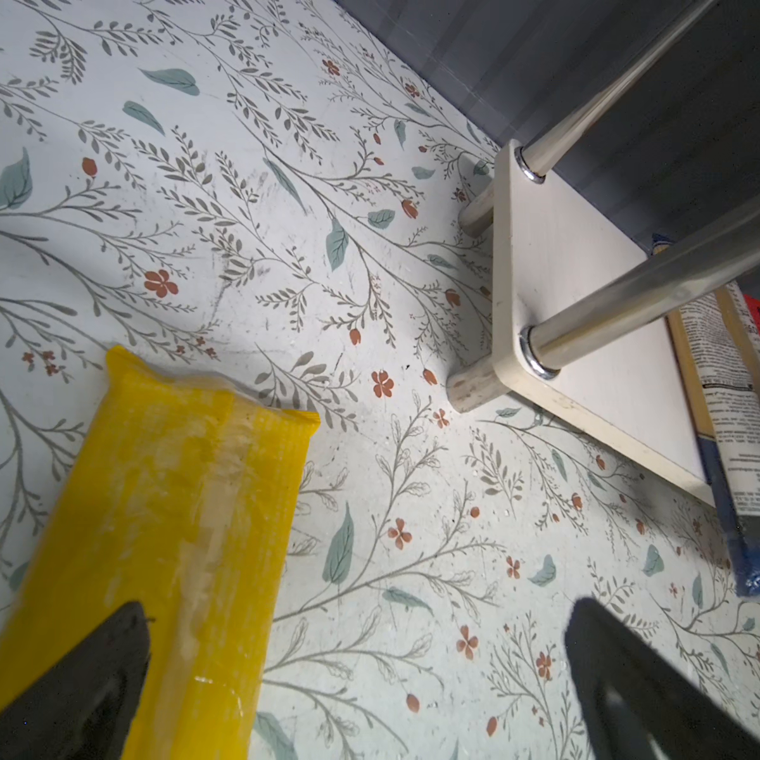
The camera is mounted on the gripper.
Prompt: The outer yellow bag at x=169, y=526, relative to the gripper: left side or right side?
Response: left

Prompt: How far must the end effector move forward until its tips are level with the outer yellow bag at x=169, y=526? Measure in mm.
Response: roughly 48 millimetres

